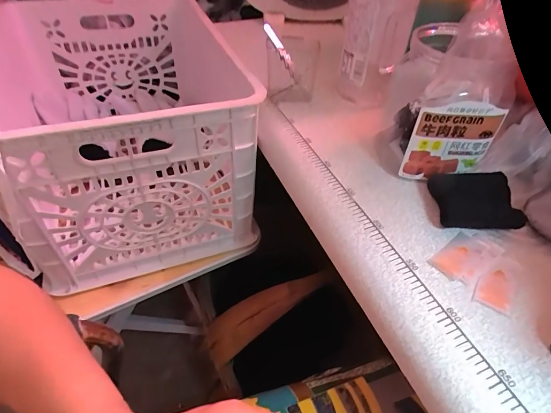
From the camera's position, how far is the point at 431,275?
0.291 meters

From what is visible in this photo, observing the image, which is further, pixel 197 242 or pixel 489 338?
pixel 197 242

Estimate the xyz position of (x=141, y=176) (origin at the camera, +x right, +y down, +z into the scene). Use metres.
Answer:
(-0.167, -0.038, 0.421)

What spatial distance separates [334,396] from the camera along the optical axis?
14.38 inches

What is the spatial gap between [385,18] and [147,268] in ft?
1.579

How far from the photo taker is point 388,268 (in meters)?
0.295

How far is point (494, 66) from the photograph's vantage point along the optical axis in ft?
0.948

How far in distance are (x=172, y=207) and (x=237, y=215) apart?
0.108 m

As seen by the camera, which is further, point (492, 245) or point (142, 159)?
point (142, 159)

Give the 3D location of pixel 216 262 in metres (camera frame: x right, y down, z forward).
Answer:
(-0.099, 0.094, 0.566)

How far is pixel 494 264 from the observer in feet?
0.970

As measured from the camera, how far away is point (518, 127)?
356mm

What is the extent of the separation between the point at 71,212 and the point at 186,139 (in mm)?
170

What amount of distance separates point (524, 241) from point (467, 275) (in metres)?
0.078

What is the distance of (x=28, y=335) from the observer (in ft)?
0.739

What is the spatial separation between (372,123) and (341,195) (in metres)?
0.142

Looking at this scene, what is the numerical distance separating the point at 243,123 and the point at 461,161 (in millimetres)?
248

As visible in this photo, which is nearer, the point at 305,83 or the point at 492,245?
the point at 492,245

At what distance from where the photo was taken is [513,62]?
0.301 metres

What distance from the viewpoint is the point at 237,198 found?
51.2 centimetres

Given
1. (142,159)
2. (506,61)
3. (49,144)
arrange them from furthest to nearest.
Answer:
1. (142,159)
2. (49,144)
3. (506,61)

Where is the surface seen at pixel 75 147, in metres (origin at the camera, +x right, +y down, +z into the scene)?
(-0.213, -0.063, 0.361)

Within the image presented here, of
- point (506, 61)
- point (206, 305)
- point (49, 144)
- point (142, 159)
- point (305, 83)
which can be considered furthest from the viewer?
point (206, 305)
